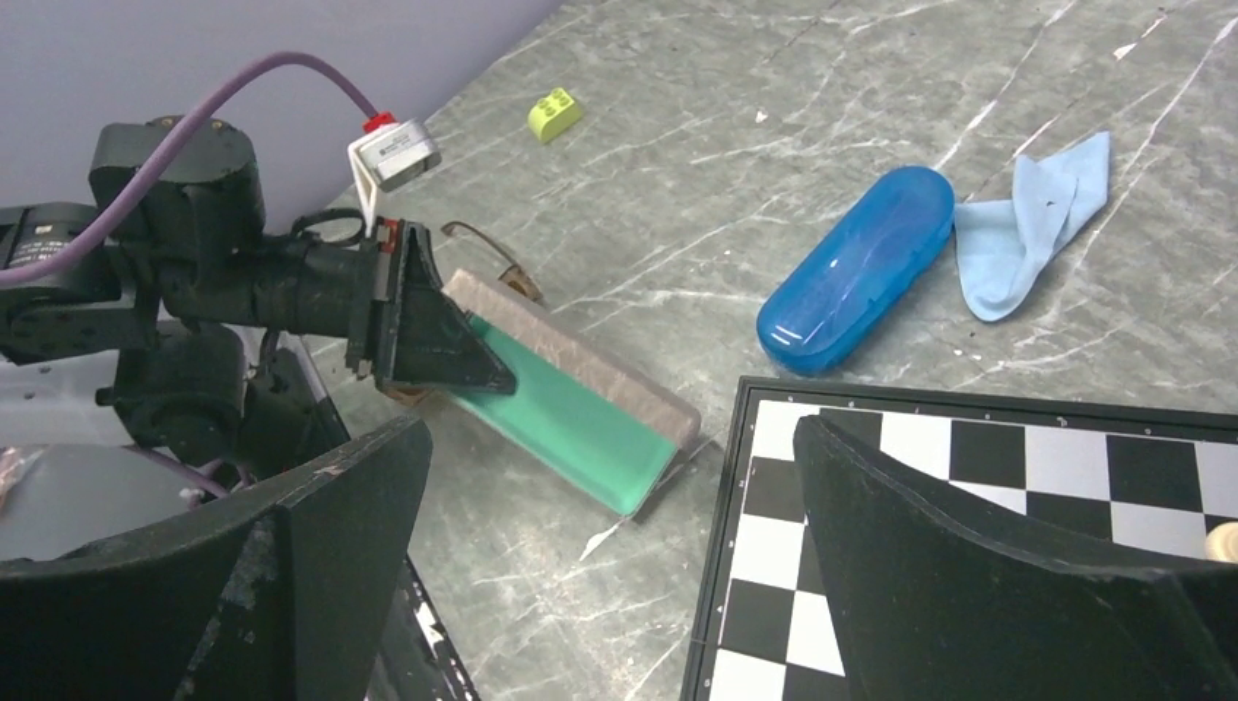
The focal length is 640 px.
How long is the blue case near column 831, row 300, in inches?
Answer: 6.3 inches.
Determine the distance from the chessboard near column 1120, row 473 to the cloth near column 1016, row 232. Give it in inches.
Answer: 6.3 inches.
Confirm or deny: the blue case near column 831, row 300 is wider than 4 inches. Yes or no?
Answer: No.
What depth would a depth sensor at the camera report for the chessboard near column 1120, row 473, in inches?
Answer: 12.2 inches.
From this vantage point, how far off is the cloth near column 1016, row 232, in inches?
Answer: 15.6 inches.
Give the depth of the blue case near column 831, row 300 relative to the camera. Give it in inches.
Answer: 15.3 inches.
